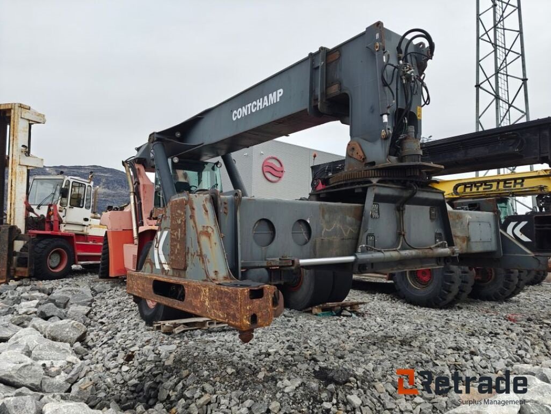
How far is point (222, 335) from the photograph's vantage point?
14.3 feet

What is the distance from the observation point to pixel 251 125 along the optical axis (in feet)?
14.6

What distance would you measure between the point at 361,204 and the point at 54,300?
4861 millimetres

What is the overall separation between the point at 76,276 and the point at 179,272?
8.43 meters

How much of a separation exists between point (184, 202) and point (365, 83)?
177 cm

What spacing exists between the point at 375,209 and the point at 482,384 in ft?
5.91

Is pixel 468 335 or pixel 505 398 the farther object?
pixel 468 335

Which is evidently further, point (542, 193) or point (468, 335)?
point (542, 193)

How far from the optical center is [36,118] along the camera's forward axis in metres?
8.88

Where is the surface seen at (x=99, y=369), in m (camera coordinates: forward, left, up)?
(3.50, 1.54, -1.42)

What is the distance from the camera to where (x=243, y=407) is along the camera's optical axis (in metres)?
2.76

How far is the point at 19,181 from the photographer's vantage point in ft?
28.1

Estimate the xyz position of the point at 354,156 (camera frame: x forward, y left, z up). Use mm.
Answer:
(3252, -643, 409)

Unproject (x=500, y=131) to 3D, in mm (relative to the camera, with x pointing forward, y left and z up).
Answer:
(6795, -3812, 1276)

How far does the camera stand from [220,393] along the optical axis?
2939 millimetres

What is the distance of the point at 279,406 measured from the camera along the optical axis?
2772 millimetres

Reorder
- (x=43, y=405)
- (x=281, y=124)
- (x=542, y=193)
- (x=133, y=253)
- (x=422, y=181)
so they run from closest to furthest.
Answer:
(x=43, y=405), (x=422, y=181), (x=281, y=124), (x=133, y=253), (x=542, y=193)

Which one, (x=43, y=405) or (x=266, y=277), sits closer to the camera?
(x=43, y=405)

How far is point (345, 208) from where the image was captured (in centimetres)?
298

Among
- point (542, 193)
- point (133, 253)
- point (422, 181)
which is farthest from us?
point (542, 193)

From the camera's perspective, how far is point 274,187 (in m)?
23.2

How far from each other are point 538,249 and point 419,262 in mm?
2124

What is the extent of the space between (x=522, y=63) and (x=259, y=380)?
14.7 m
